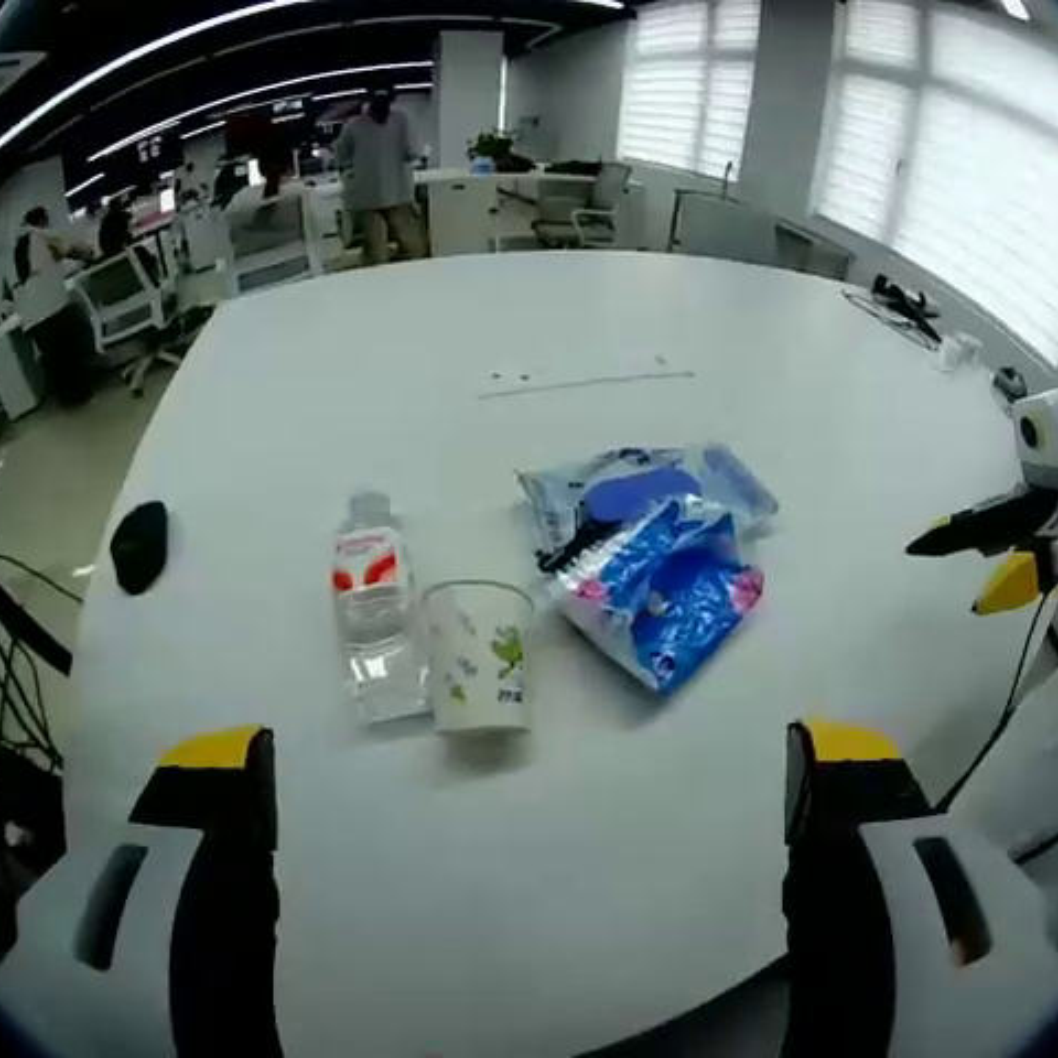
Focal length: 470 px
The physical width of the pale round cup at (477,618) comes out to 4.9cm.
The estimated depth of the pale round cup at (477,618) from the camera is 24.9cm.
